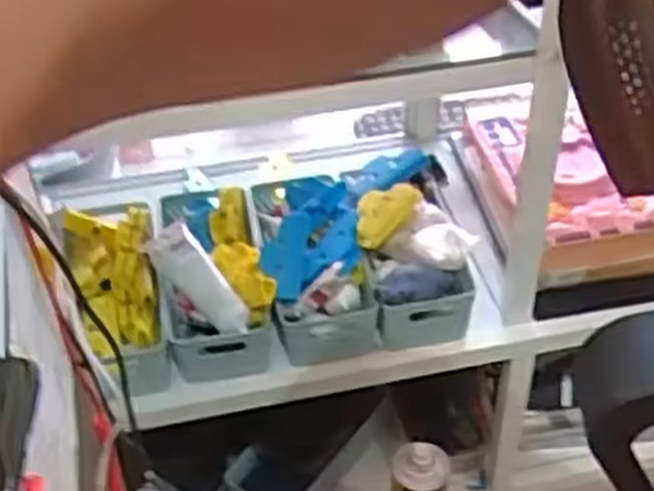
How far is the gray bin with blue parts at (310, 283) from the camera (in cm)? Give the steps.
Edges: (298, 180), (332, 361)
Real size ≈ 19.9 cm
Size in the image = √((332 - 298)² + (361 - 180)²) = 184 px
Focal length ≈ 940 px
Depth = focal length · real size / size in the image = 940 · 19.9 / 184 = 101.7 cm
